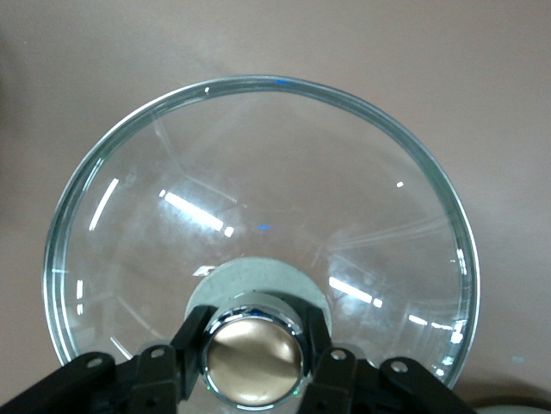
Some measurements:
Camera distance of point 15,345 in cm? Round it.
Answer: About 44cm
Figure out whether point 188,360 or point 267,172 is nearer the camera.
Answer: Point 188,360
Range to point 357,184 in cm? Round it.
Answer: About 34cm
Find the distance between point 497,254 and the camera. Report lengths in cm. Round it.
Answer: About 35cm
